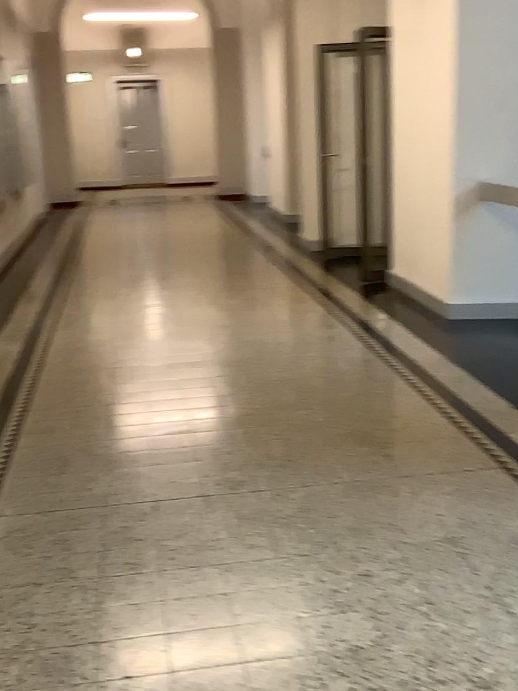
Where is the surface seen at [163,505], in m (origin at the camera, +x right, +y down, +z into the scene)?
(-0.37, 0.61, 3.72)

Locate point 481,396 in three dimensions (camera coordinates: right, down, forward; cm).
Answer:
(113, 26, 492)

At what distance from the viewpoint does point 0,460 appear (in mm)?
4274

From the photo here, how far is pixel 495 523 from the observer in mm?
3429

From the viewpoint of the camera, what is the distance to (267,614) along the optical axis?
9.44ft

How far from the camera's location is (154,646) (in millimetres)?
2734

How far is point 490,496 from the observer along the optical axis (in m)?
3.67

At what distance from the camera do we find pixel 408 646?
8.76 feet

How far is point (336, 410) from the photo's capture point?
4804 mm

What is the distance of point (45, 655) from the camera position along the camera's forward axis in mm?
2709

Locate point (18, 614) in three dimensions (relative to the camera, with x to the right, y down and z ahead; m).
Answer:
(-0.73, 0.81, 2.94)

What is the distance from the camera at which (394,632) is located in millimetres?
2742
